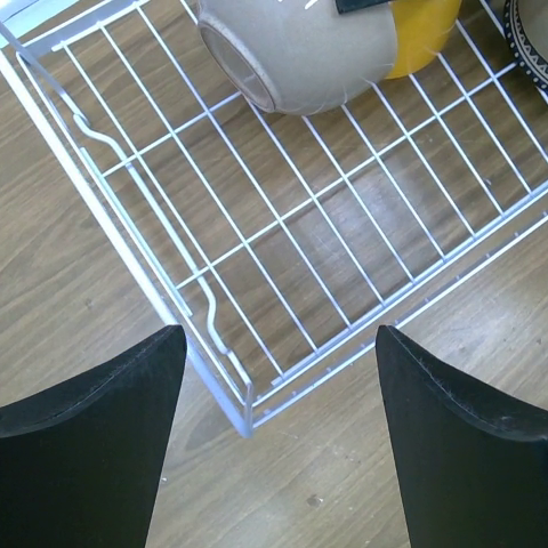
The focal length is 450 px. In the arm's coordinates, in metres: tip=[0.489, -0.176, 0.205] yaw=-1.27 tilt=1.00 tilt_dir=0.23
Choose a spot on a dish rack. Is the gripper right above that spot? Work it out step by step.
Dish rack: at (277, 234)
Where the gripper would land: (264, 335)
Gap right in the image ≈ 0.010 m
Gap up in the image ≈ 0.075 m
Image right, in the arm's axes = (cos(yaw), sin(yaw)) = (cos(-1.27), sin(-1.27)) = (0.296, -0.955)
Image up, in the arm's axes = (-sin(yaw), cos(yaw)) = (0.955, 0.296)
Move = gap right × image right + gap up × image up = 0.010 × (0.296, -0.955) + 0.075 × (0.955, 0.296) = (0.075, 0.013) m
New position = tip + move = (0.489, -0.176) + (0.075, 0.013) = (0.564, -0.163) m
Length of the move = √(0.075² + 0.013²) = 0.076 m
Lined up (within 0.02 m)? 0.076 ≥ 0.02, so no
